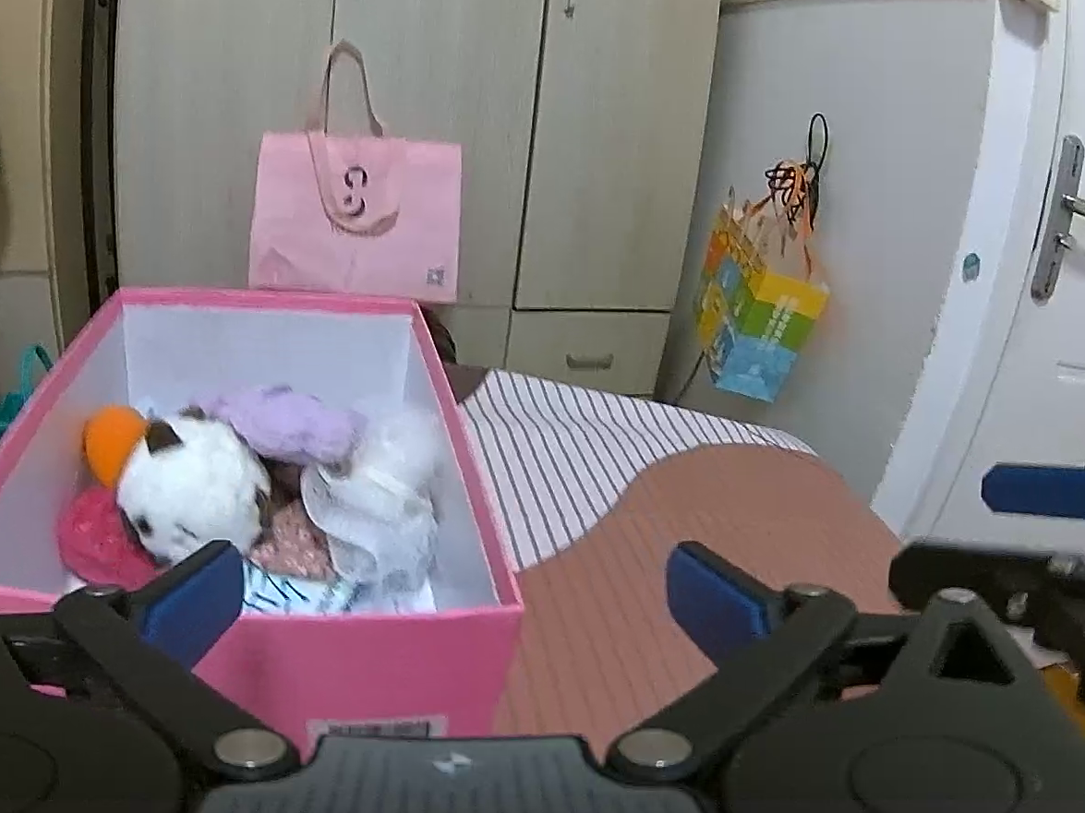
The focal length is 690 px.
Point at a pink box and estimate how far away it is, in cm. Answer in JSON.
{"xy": [432, 674], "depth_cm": 21.3}
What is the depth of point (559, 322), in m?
1.30
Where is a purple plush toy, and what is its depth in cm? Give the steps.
Pixel: (294, 428)
Edges: (267, 458), (293, 390)
Size in the image = √((293 − 267)² + (458 − 390)²) = 73 px
Actual size ≈ 3.5 cm
Distance from the camera = focal length × actual size ÷ size in the image = 690 × 3.5 ÷ 73 = 33.1 cm
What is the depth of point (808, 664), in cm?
7.1
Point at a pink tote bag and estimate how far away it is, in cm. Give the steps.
Pixel: (350, 211)
Edges: (259, 160), (461, 177)
Size in the image = √((461 − 259)² + (177 − 160)²) = 203 px
Actual size ≈ 31.3 cm
Distance from the camera = focal length × actual size ÷ size in the image = 690 × 31.3 ÷ 203 = 106.4 cm
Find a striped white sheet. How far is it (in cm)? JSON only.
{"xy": [556, 448], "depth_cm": 52.4}
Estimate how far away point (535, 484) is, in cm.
47.8
